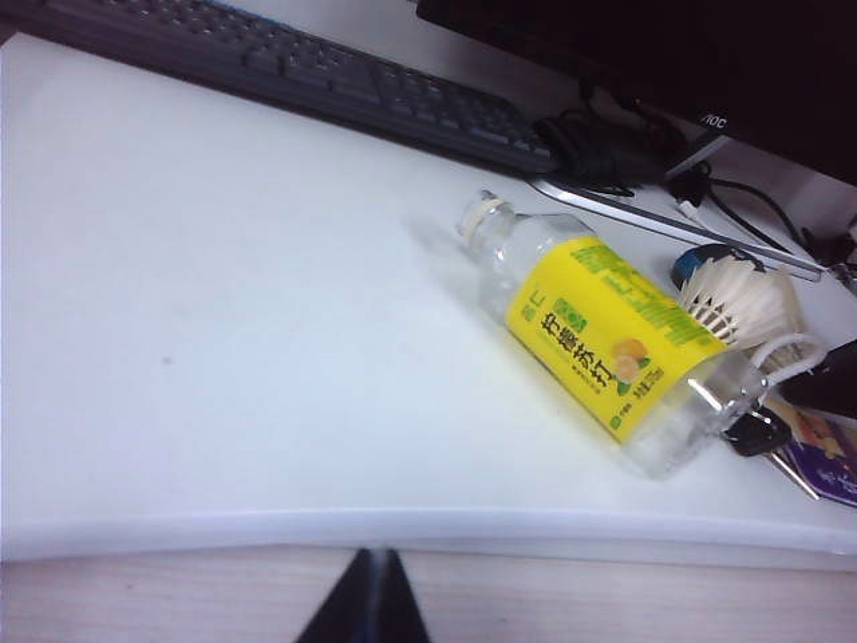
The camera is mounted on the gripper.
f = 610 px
Homework: given the wrist camera view, must the robot's hand move up or down to point directly at the keyboard at (216, 46)?
=> The gripper should go up.
How far forward of the tool tip is the white feather shuttlecock at (739, 302), along the tool axis?
=> 24.1 centimetres from the fingertips.
Question for the scene: gripper goes 65 centimetres ahead in its facing direction — is the keyboard at (216, 46) still beyond it?
=> no
